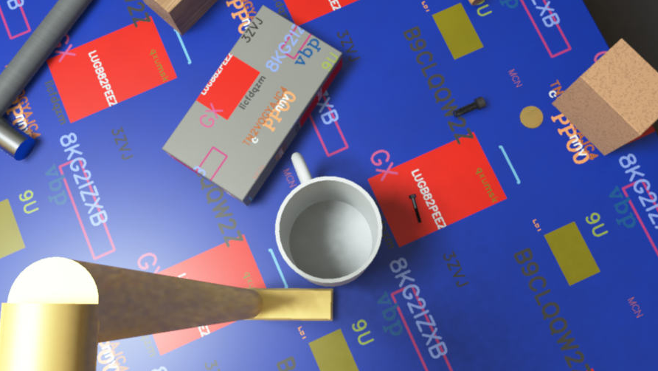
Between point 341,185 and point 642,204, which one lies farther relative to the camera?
point 642,204

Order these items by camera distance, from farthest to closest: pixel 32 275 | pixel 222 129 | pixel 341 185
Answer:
pixel 222 129 → pixel 341 185 → pixel 32 275

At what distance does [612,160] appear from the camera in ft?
2.144

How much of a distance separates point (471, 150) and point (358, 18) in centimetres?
18.0

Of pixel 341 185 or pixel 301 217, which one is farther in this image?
pixel 301 217

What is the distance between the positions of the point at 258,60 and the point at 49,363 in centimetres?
48.6

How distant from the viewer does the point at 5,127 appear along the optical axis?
64.5cm

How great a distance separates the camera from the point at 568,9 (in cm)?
68.3

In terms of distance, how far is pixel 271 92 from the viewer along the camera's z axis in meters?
0.633

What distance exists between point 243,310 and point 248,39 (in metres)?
0.277

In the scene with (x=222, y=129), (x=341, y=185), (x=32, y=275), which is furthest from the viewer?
(x=222, y=129)

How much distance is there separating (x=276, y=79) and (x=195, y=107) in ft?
0.271

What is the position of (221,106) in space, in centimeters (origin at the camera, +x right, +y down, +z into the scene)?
(-10.3, -7.6, 63.2)

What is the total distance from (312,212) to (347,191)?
3.08 inches

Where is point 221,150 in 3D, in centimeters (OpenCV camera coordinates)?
(-10.2, -3.3, 62.4)

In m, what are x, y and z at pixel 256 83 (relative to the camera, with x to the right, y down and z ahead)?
(-0.070, -0.099, 0.635)

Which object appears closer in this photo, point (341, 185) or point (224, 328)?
point (341, 185)

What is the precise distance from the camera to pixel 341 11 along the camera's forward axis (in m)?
0.687

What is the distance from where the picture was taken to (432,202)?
649 millimetres

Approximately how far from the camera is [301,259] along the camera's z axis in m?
0.637

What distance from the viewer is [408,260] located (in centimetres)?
64.0

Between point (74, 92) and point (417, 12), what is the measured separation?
0.364m

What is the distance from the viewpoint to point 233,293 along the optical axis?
465 mm
